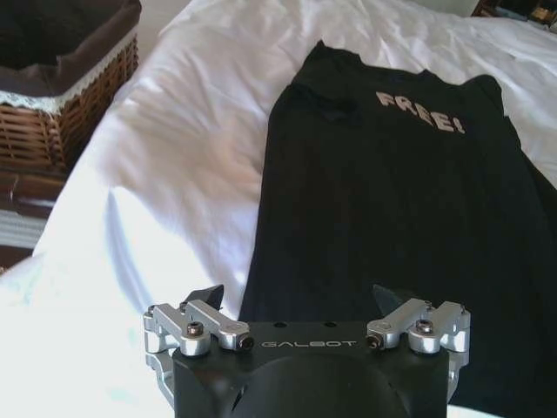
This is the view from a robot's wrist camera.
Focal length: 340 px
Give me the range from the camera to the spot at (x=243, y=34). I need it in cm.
64.2

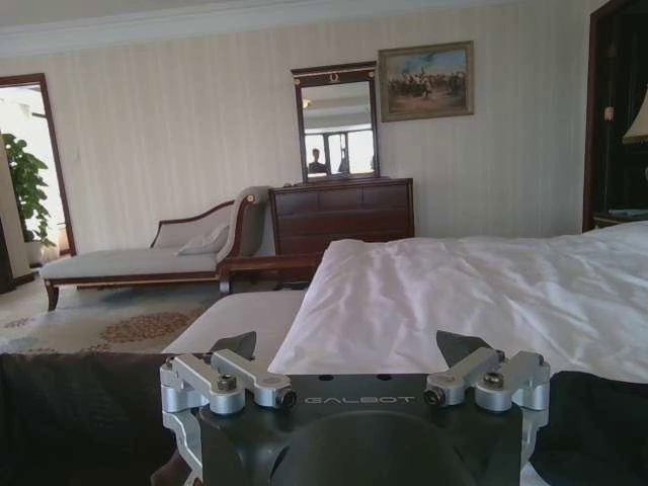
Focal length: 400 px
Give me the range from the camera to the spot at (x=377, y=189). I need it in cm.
317.8

